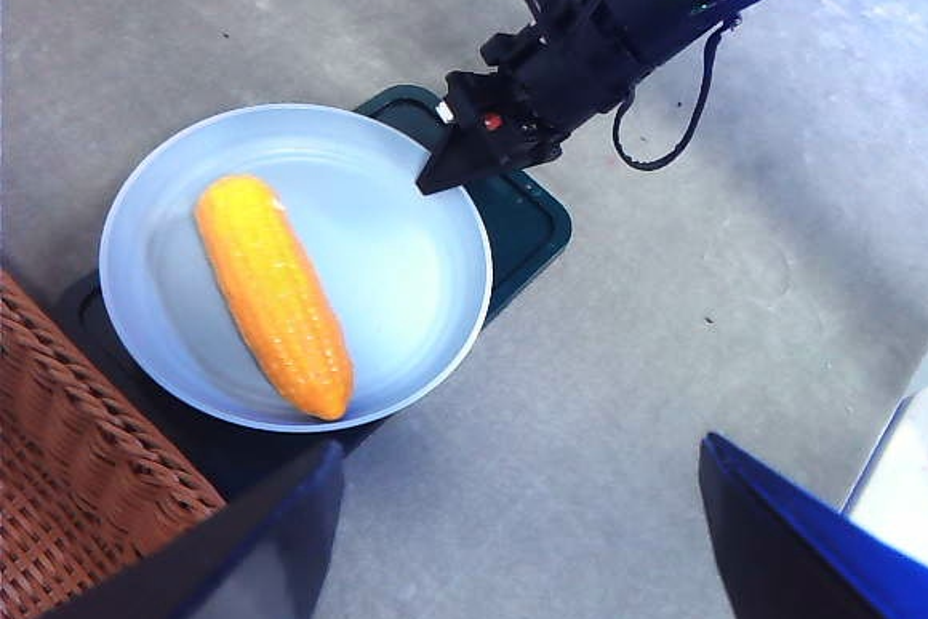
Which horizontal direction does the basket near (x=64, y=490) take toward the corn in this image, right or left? Right
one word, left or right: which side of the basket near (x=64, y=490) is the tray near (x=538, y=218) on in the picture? Right
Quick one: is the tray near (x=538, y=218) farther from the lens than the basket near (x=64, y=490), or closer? Farther
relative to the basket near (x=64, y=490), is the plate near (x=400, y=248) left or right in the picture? Right
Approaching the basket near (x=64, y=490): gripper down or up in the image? Down
